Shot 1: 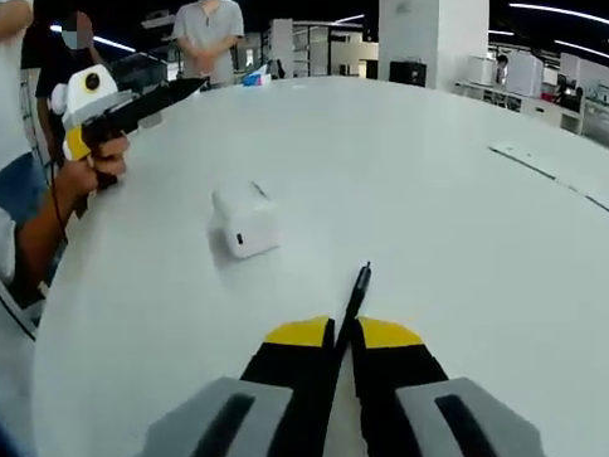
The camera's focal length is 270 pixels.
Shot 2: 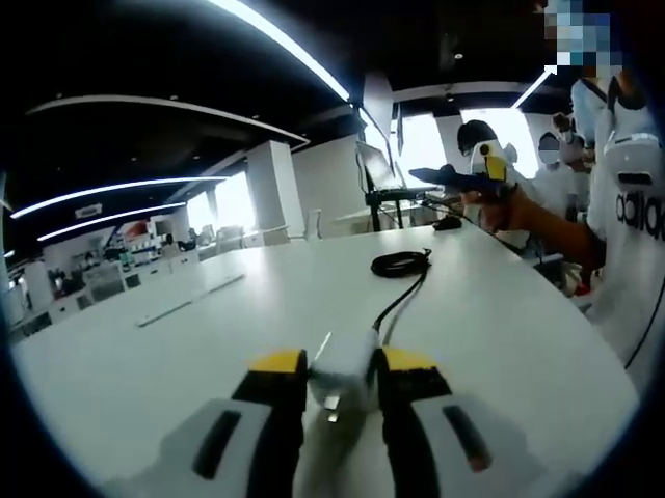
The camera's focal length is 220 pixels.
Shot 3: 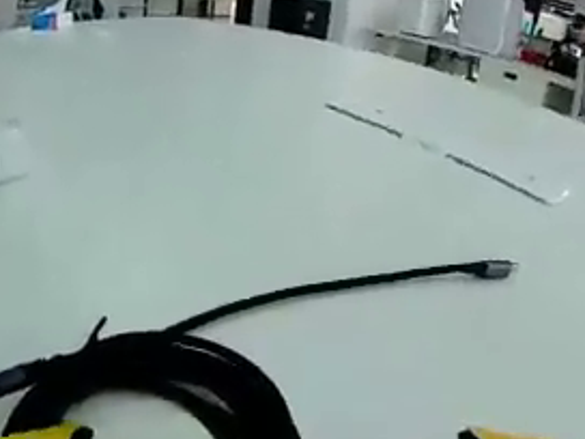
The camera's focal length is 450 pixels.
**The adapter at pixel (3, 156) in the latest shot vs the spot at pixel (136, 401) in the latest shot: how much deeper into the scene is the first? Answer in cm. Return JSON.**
{"answer_cm": 12.5}

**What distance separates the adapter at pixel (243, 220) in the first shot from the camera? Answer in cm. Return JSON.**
{"answer_cm": 16.2}

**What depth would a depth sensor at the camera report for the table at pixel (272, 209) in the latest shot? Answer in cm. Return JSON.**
{"answer_cm": 28.0}

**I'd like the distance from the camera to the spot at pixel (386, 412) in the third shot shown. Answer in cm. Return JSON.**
{"answer_cm": 15.0}

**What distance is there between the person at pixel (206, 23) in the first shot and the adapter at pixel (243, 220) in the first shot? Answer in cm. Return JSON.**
{"answer_cm": 180.1}

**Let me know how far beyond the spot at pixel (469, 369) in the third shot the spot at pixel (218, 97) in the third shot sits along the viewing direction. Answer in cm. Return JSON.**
{"answer_cm": 36.1}

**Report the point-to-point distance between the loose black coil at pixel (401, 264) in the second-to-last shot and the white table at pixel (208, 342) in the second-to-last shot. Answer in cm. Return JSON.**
{"answer_cm": 30.2}

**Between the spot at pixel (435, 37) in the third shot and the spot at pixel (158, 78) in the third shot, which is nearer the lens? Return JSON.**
{"answer": "spot at pixel (158, 78) in the third shot"}

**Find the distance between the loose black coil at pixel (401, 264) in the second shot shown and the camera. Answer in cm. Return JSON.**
{"answer_cm": 34.5}

